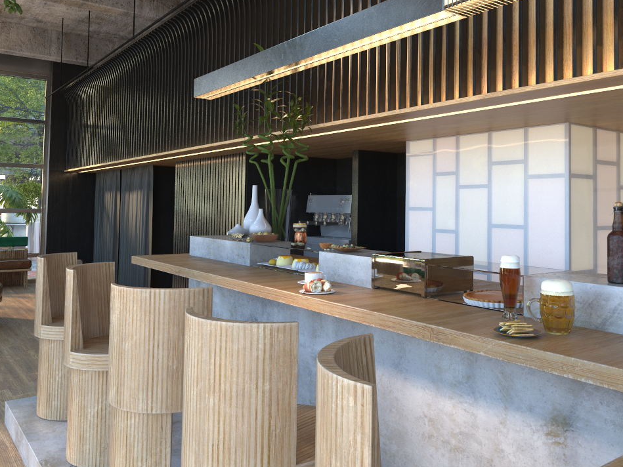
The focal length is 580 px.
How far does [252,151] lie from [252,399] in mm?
4754

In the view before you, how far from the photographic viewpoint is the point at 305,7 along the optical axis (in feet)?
14.5

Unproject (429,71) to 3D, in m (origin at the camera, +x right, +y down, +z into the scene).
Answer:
(0.71, -0.98, 3.41)

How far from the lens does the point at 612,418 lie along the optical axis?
6.11ft

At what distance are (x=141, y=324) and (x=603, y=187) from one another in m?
3.20

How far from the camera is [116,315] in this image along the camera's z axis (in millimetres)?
2471

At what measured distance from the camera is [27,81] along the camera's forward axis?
36.0ft

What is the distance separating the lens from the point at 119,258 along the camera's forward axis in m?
9.93

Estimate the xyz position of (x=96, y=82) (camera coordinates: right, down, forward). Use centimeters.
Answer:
(-340, -240, 943)

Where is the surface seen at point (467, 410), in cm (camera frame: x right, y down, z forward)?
(63, 72, 238)

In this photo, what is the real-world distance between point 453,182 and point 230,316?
1978mm

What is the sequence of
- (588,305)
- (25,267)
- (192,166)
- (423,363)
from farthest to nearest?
(25,267)
(192,166)
(423,363)
(588,305)

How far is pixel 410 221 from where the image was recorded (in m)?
4.98

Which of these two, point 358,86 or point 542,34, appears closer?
point 542,34

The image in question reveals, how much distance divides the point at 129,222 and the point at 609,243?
28.2 feet

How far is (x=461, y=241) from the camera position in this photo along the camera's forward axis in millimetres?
4502

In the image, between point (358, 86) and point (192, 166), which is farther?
point (192, 166)

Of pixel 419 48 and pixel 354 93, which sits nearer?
pixel 419 48

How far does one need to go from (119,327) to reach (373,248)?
383 cm

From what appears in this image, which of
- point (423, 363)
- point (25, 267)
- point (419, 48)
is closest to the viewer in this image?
point (423, 363)

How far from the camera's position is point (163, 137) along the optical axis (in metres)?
6.98

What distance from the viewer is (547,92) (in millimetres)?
2748

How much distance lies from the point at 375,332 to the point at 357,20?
62.3 inches
